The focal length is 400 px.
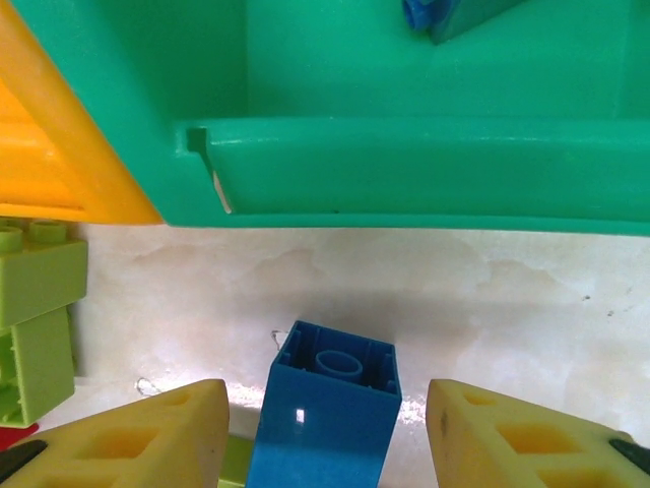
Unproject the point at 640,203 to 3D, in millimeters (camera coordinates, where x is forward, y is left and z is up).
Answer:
(76, -60, 9)

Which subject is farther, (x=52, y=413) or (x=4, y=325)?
(x=52, y=413)

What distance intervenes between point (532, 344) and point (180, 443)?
0.329 ft

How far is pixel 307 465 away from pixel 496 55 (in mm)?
115

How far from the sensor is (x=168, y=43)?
64 millimetres

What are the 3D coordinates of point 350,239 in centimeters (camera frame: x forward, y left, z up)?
(11.9, -0.8, 0.3)

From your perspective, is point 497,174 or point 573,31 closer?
point 497,174

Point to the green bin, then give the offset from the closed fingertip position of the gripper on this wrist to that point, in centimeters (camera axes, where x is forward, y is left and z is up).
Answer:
[427,168], offset (-2.0, -1.8, 5.0)

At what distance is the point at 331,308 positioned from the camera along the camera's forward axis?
12.3 cm

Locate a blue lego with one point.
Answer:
(325, 427)

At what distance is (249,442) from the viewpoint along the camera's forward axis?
132 millimetres

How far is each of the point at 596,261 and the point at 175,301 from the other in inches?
5.00

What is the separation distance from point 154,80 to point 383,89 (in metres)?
0.065

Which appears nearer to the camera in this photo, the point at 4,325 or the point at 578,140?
the point at 578,140

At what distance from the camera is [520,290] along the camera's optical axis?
11.6cm

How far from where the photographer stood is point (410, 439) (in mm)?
127

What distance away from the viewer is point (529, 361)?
11.9 cm

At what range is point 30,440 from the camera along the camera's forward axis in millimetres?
64

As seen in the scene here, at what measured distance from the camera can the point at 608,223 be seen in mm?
80
